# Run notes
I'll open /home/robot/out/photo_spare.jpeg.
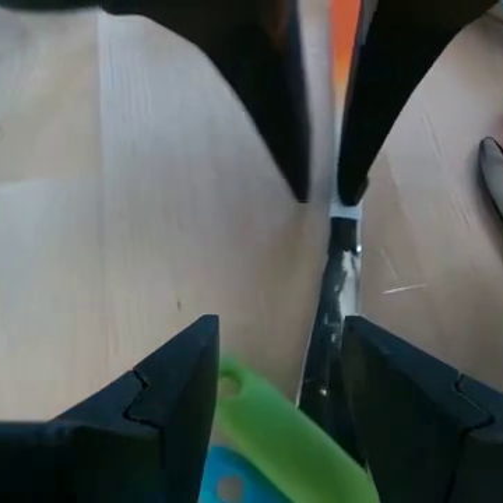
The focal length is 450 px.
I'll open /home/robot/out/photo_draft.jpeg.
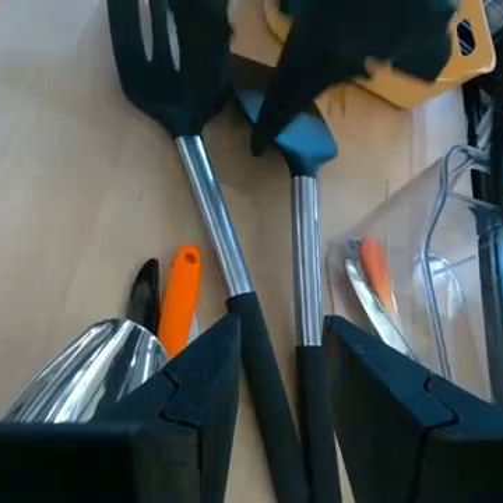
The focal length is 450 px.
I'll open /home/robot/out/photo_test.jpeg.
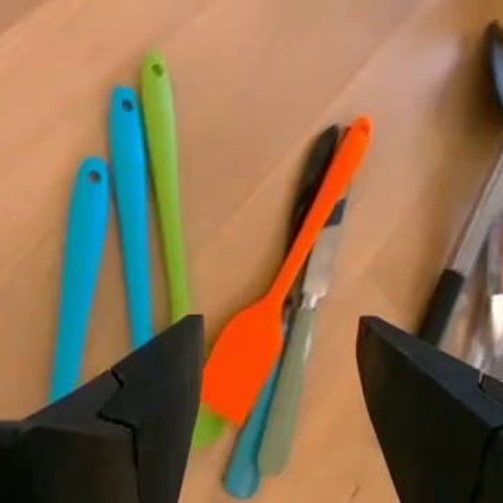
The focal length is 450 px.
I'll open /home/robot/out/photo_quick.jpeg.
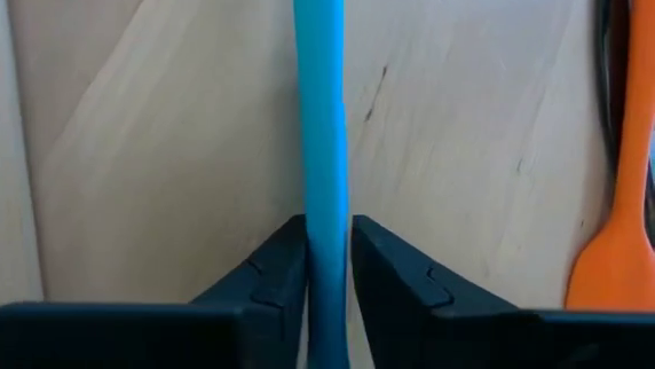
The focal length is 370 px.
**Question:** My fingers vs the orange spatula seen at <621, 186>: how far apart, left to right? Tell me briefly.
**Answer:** I'd say 10.4 cm to the right.

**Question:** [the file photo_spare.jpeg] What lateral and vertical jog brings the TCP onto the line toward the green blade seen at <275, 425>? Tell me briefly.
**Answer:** 0.1 cm to the left and 2.1 cm down.

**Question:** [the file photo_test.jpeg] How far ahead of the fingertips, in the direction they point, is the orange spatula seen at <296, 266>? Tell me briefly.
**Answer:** The orange spatula seen at <296, 266>: 15.4 cm.

